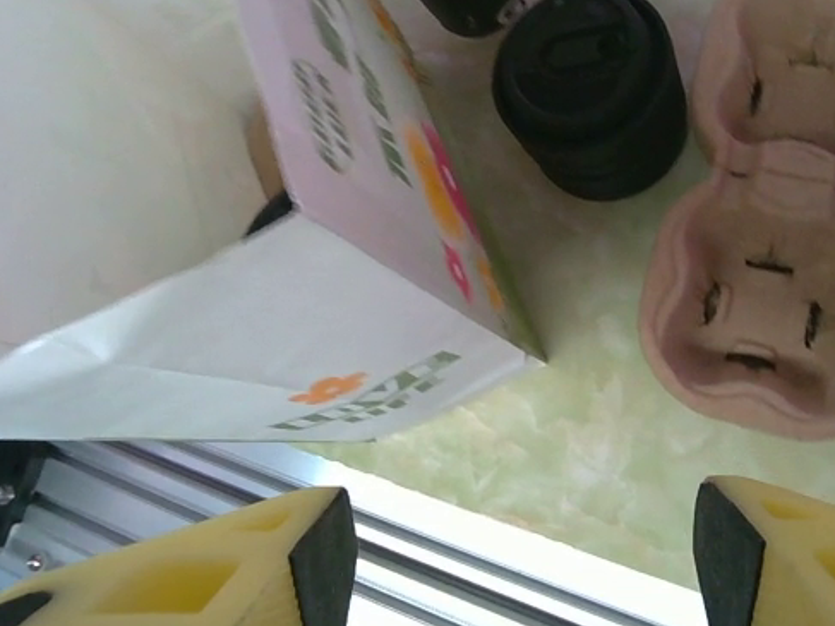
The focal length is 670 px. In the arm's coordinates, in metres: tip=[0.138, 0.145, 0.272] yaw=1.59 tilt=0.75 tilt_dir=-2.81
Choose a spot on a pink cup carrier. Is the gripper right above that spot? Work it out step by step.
Pink cup carrier: at (799, 199)
Where the gripper would land: (668, 454)
Gap right in the picture ≈ 0.069 m
Gap up in the picture ≈ 0.106 m
Picture right, in the arm's axes = (cos(yaw), sin(yaw)) = (cos(1.59), sin(1.59)) = (-0.019, 1.000)
Picture up, in the arm's axes = (-sin(yaw), cos(yaw)) = (-1.000, -0.019)
Move = gap right × picture right + gap up × picture up = 0.069 × (-0.019, 1.000) + 0.106 × (-1.000, -0.019) = (-0.107, 0.067) m
Target = tip + move = (0.138, 0.145) + (-0.107, 0.067) = (0.031, 0.212) m
Distance to move = √((-0.107)² + 0.067²) = 0.126 m
Lined up (within 0.02 m)? 0.126 ≥ 0.02, so no
